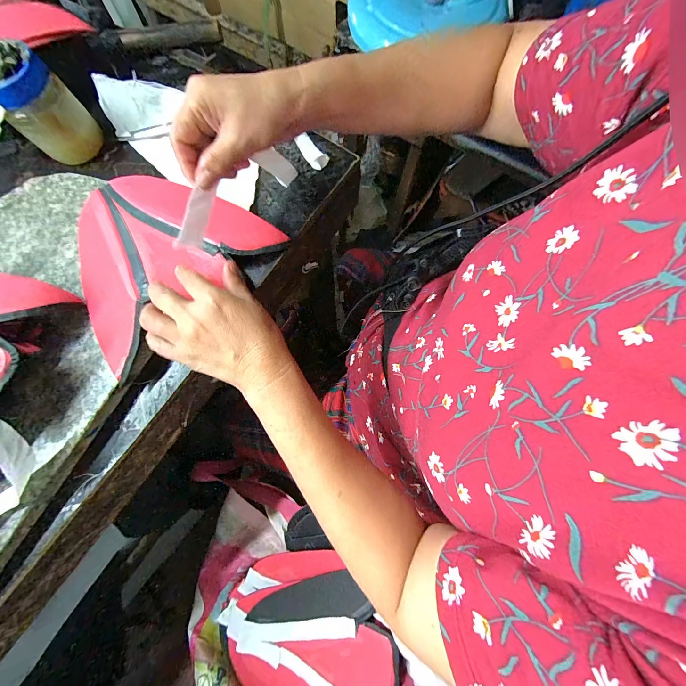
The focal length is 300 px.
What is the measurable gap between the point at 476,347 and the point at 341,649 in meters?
0.439

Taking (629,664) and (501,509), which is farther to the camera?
(501,509)

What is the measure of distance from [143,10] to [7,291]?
135.2 centimetres

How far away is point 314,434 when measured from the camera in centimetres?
24.3

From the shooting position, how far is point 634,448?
0.385 feet

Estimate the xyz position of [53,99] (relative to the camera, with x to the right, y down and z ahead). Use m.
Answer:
(-0.328, -0.275, 0.335)

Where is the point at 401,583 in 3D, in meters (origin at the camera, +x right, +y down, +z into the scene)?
(0.043, 0.175, 0.216)

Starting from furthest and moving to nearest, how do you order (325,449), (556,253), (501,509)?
(325,449)
(556,253)
(501,509)

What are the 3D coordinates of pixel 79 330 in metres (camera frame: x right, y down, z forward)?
(-0.276, -0.013, 0.310)

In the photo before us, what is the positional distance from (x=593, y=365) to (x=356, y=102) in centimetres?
28.1

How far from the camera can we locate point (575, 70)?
0.208 metres

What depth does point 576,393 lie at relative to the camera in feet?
0.490

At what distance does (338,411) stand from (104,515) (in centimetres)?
30.0

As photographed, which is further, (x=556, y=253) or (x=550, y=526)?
(x=556, y=253)

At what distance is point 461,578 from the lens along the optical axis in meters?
0.172

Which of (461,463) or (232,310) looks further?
(232,310)

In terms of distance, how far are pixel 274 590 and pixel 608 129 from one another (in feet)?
1.998

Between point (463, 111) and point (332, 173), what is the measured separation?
15.6 cm

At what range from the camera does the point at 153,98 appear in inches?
15.64

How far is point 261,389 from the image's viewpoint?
0.810 feet

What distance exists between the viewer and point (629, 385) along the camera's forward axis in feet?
0.424

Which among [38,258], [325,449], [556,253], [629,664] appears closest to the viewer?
[629,664]

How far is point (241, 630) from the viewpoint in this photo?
41.4 cm
